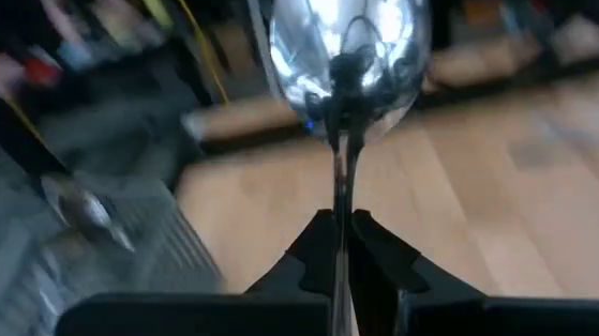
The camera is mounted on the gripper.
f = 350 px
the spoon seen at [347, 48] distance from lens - 4 in
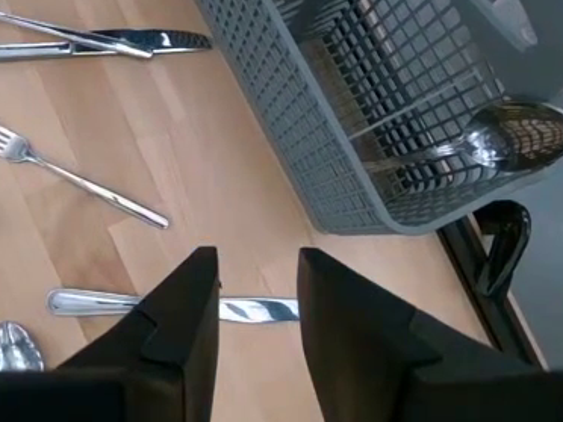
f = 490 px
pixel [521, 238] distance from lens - 16 in
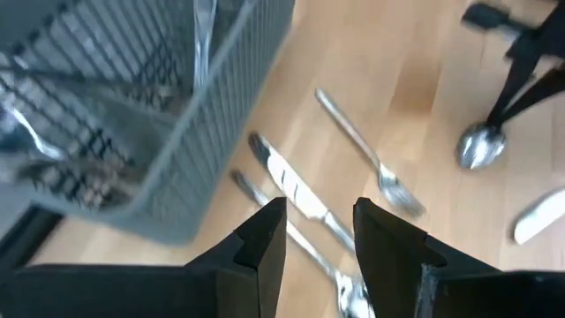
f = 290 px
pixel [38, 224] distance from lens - 9 in
